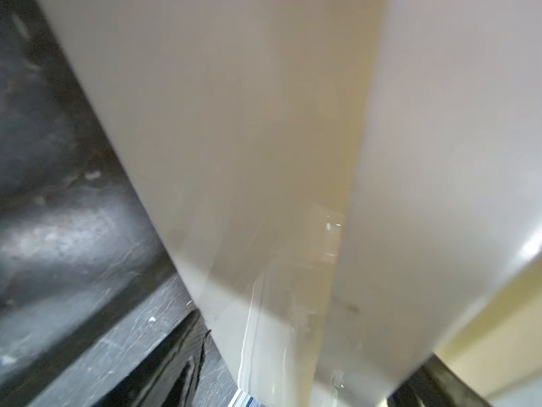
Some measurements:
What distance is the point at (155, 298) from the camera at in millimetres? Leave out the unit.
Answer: 105
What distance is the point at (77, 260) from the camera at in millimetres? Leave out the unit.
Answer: 74
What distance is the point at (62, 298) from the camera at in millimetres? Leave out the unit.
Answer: 74
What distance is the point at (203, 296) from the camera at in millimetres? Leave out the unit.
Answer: 93
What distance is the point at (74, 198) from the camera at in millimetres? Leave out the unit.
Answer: 68
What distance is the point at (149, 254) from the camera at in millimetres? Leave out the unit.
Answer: 94
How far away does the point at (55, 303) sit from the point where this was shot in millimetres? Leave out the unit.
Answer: 73
